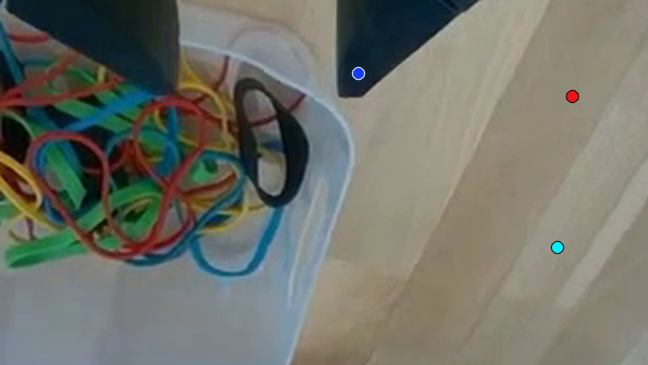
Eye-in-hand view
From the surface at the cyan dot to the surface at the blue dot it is 26.8 cm.
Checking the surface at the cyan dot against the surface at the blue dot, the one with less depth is the surface at the blue dot.
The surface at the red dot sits 29.2 cm from the camera.
